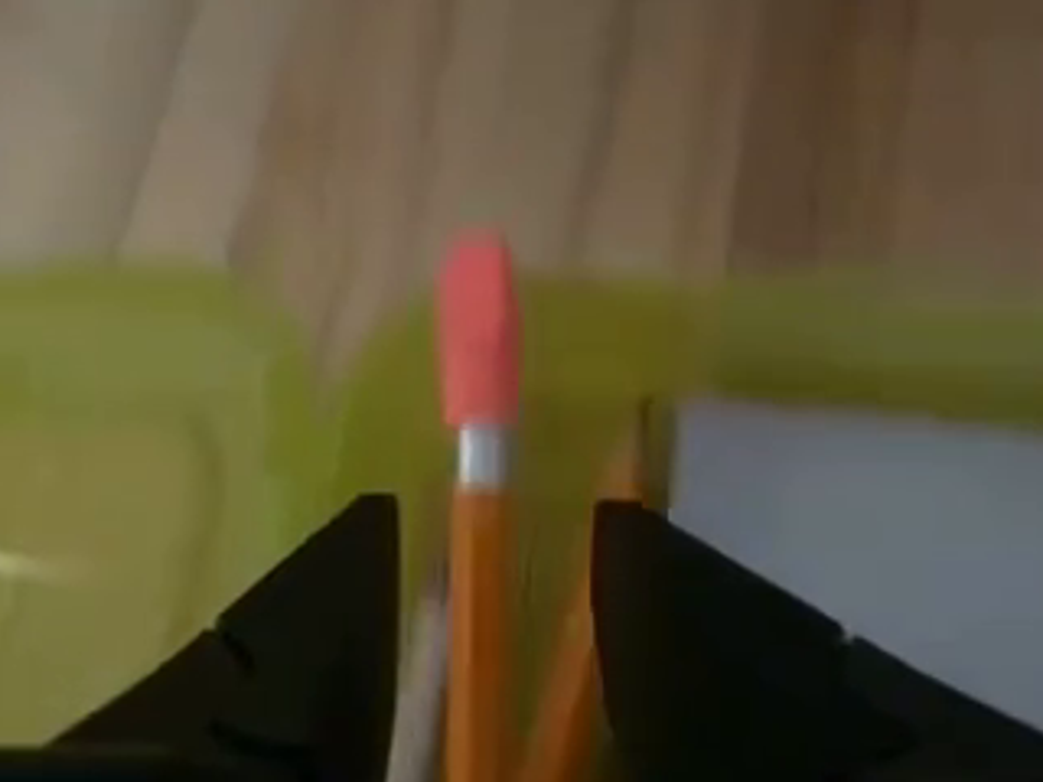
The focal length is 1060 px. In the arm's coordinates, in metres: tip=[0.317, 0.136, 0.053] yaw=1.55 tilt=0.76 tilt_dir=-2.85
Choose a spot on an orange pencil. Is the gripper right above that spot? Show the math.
Orange pencil: pixel (562, 728)
Spot straight below the gripper: (594, 632)
Offset right in the image: about -0.005 m
Offset up in the image: about -0.015 m
Image right, in the arm's axes = (cos(yaw), sin(yaw)) = (cos(1.55), sin(1.55)) = (0.021, 1.000)
Image up, in the arm's axes = (-sin(yaw), cos(yaw)) = (-1.000, 0.021)
Move = offset right * image right + offset up * image up = -0.005 * (0.021, 1.000) + (-0.015) * (-1.000, 0.021) = (0.015, -0.005) m
New position = tip + move = (0.317, 0.136) + (0.015, -0.005) = (0.332, 0.131) m
Length of the move = sqrt(0.015^2 + (-0.005)^2) = 0.016 m
Lined up (within 0.02 m)? 0.016 < 0.02, so yes
